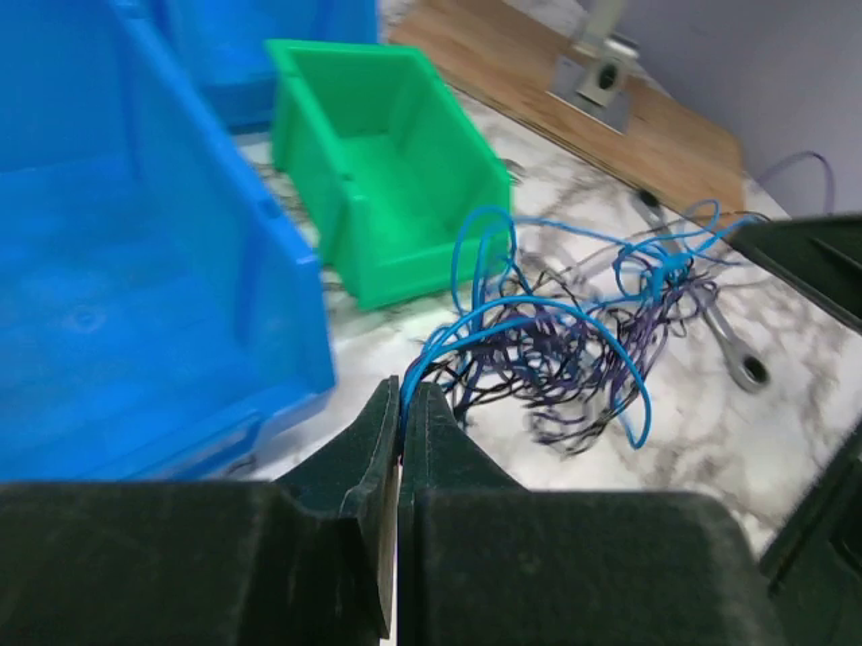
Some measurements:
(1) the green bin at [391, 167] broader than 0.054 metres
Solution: Yes.
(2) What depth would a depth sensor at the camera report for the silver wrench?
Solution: Close to 0.455 metres.
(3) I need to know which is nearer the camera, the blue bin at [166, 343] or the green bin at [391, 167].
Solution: The blue bin.
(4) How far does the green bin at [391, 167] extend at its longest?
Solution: 0.185 metres, roughly.
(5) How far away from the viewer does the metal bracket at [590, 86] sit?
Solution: The metal bracket at [590, 86] sits about 0.575 metres away.
